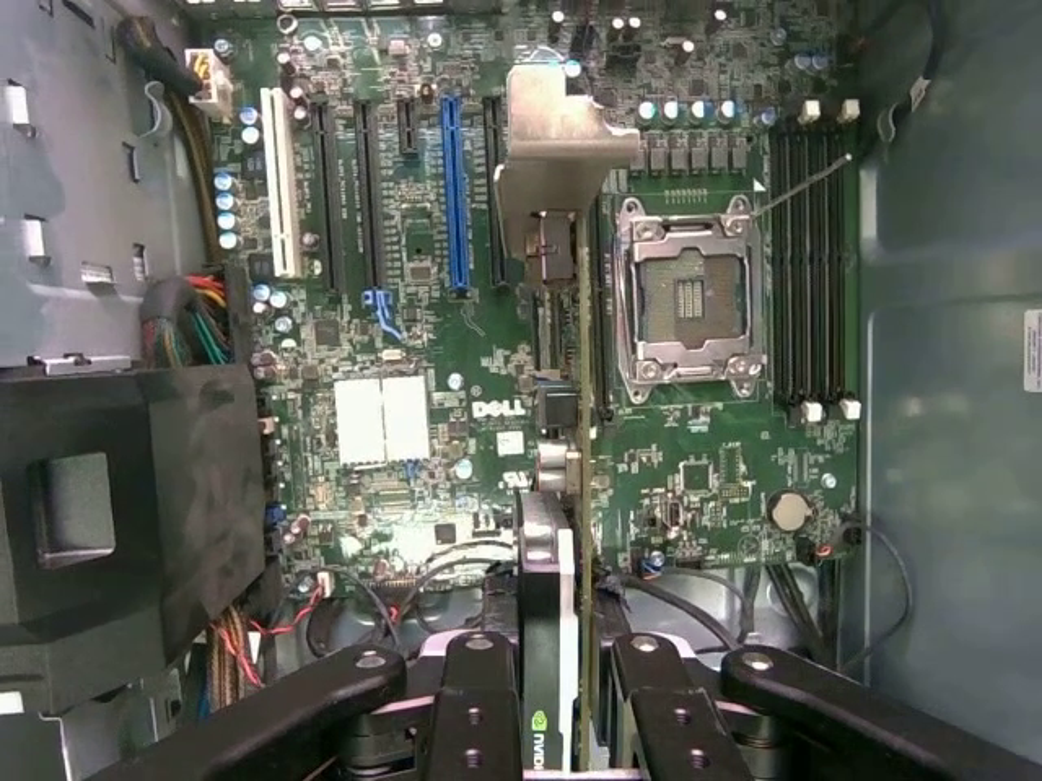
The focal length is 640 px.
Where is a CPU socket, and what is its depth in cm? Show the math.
Pixel: (689, 288)
Edge pixels: (685, 216), (691, 380)
Size in pixels = sqrt((691 - 685)^2 + (380 - 216)^2) = 164 px
True size: about 8.3 cm
Depth = focal length * true size / size in pixels = 640 * 8.3 / 164 = 32.4 cm
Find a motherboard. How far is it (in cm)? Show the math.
Pixel: (411, 349)
Edge pixels: (244, 293), (855, 289)
Size in pixels = sqrt((855 - 244)^2 + (293 - 289)^2) = 611 px
True size: about 30.8 cm
Depth = focal length * true size / size in pixels = 640 * 30.8 / 611 = 32.3 cm
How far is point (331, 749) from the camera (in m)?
0.090
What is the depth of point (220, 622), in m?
0.258
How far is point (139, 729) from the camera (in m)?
0.229
